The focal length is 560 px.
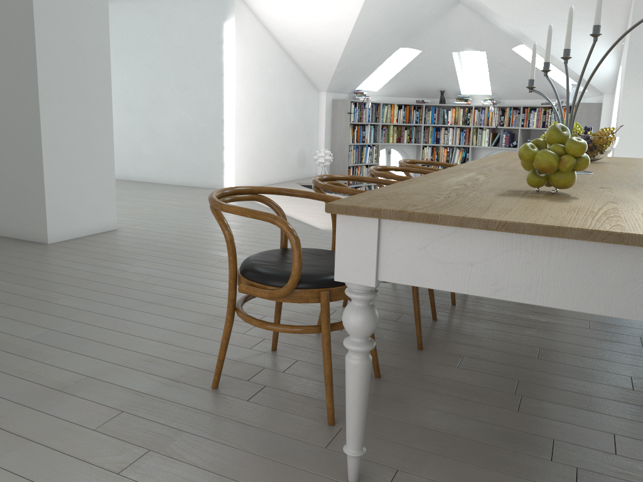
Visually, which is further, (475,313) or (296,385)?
(475,313)

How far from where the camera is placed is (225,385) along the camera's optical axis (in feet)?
6.95

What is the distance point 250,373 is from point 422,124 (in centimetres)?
926

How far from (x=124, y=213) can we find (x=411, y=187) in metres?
4.55

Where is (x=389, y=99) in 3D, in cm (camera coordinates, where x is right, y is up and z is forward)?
(134, 246, 1095)

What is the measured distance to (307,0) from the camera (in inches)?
279

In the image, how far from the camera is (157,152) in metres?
8.15

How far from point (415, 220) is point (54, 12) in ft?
12.8

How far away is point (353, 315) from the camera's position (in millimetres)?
1446

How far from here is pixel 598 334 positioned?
108 inches

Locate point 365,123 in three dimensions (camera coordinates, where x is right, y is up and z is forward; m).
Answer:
(0.82, 1.86, 10.31)

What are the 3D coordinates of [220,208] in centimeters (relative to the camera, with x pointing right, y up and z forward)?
(-34, 6, 189)

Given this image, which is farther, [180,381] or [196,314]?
[196,314]

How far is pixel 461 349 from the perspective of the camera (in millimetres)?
2513

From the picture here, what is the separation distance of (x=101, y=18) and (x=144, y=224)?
1.79m

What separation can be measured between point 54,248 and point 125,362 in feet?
7.29

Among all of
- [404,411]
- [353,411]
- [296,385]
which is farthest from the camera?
[296,385]

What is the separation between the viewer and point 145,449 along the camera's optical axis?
5.56ft

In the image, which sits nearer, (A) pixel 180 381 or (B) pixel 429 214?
(B) pixel 429 214

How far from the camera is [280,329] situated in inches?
73.5

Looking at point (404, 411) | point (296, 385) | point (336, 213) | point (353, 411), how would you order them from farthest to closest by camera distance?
point (296, 385) → point (404, 411) → point (353, 411) → point (336, 213)

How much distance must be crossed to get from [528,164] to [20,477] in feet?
5.77

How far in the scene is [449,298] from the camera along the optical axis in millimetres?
3248
